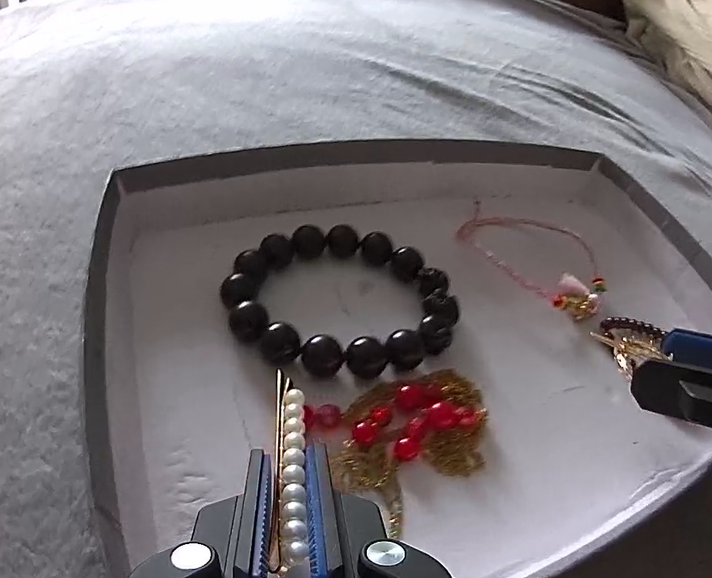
Would the pearl hair clip seen at column 290, row 478 be more than 250 millimetres from the camera in this shot? -> No
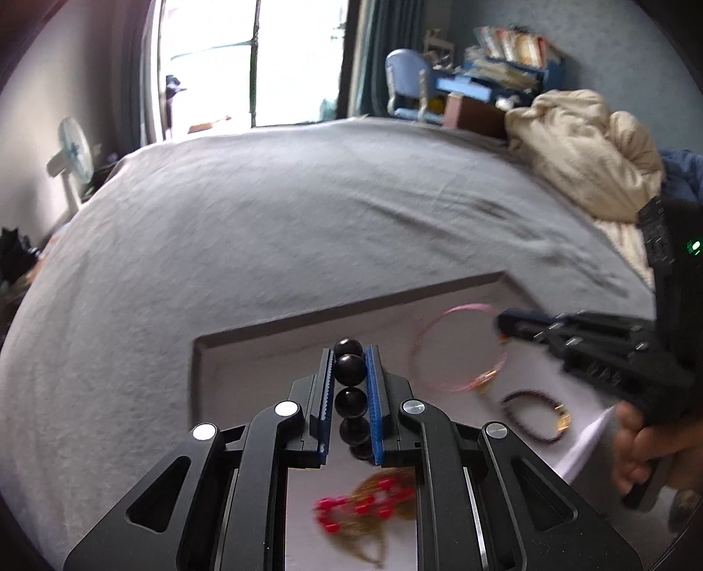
Would the spot at pixel column 257, row 195 be more than 200 millimetres from the camera in this shot? -> Yes
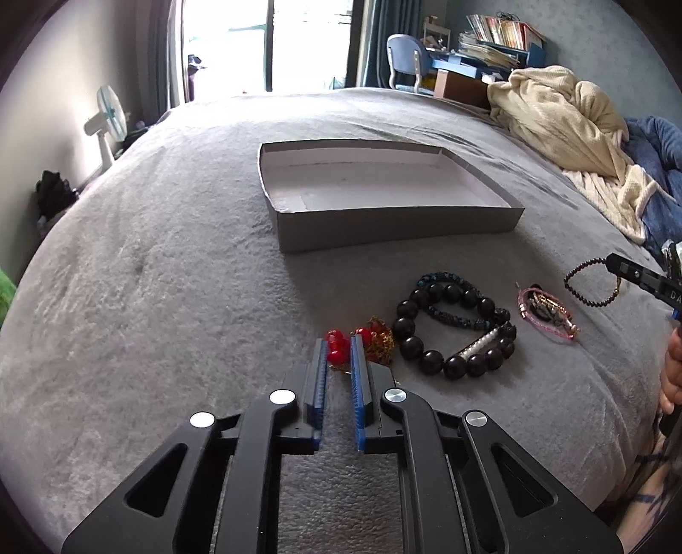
Would the spot at pixel column 372, row 302 be more than 300 millimetres from the camera in this shot? -> No
